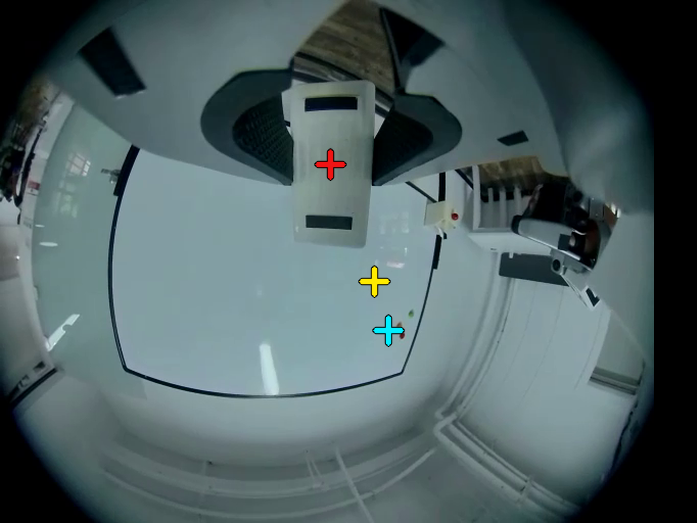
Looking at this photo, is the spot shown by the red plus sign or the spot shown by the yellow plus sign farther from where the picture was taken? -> The spot shown by the yellow plus sign
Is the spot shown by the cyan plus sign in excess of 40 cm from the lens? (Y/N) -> Y
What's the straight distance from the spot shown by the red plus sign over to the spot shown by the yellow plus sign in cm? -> Around 48 cm
